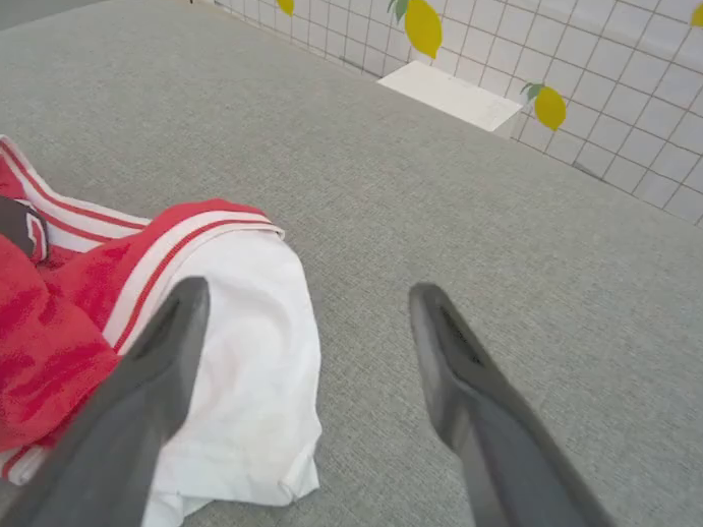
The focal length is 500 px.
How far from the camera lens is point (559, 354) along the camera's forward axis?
25.1 cm

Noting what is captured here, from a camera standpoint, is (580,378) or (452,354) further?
(580,378)

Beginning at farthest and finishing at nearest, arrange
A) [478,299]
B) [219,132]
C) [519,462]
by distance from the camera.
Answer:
1. [219,132]
2. [478,299]
3. [519,462]

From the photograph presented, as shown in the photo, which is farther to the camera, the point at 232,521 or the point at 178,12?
the point at 178,12

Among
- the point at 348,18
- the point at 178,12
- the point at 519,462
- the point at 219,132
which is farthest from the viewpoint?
the point at 348,18

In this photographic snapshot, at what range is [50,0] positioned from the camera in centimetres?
129.7

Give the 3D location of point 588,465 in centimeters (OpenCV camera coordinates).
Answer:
(9.4, 8.1, 21.5)

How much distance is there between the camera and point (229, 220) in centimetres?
22.3

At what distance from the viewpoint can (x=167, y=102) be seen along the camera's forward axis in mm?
357

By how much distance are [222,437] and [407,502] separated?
0.241 feet

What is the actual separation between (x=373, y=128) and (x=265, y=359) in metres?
0.223

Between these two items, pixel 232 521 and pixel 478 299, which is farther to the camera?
pixel 478 299

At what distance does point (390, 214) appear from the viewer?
0.302 metres

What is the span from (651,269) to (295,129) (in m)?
0.235

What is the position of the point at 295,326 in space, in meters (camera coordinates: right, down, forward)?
(-0.023, 0.026, 0.207)

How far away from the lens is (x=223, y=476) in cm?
18.5

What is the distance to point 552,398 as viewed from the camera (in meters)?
0.234

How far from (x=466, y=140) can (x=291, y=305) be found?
0.230m

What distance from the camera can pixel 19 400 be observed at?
6.38 inches

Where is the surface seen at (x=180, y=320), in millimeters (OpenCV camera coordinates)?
(-31, 11, 90)

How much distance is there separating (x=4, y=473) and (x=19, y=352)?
5.2cm

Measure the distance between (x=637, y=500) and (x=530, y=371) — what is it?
2.40 inches

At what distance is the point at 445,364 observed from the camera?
89 mm
